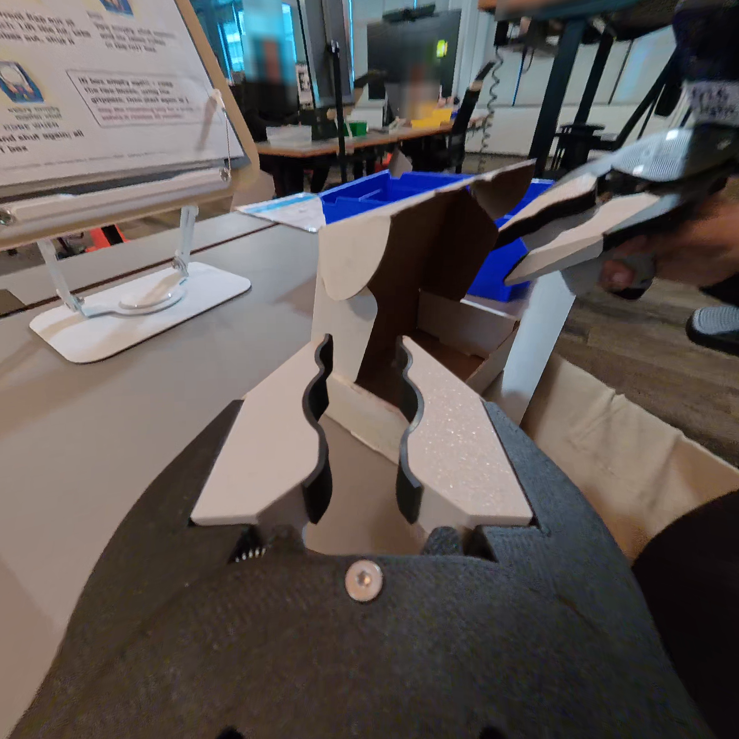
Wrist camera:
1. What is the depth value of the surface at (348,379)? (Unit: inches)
7.9
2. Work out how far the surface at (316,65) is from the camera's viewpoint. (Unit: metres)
1.107
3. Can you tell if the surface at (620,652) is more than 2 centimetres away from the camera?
yes
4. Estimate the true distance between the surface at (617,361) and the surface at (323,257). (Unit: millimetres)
1708
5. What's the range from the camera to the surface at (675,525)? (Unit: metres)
0.228
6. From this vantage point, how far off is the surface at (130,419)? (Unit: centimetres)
26.2
